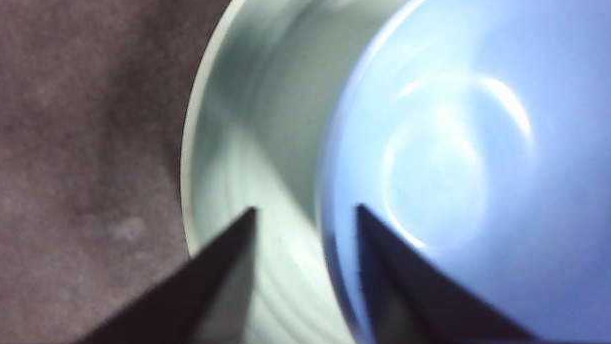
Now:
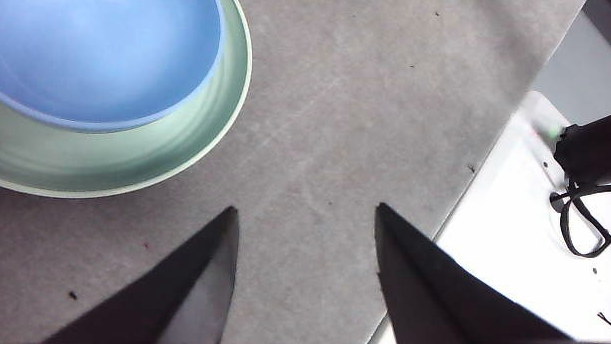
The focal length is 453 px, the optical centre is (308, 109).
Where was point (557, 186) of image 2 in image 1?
out of view
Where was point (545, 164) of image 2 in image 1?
out of view
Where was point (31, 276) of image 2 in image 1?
out of view
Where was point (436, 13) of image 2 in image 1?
out of view
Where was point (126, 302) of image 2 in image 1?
on the gripper
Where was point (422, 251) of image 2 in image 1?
on the gripper
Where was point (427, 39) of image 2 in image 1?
out of view
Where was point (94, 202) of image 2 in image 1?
out of view
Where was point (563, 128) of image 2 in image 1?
out of view
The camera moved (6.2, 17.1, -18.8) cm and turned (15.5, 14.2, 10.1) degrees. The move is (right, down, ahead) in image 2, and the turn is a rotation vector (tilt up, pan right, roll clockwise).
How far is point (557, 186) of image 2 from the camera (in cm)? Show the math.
In image 1: out of view, so can't triangulate
Estimated depth: about 45.6 cm
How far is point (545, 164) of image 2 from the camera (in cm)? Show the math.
In image 1: out of view, so can't triangulate
Estimated depth: about 46.1 cm
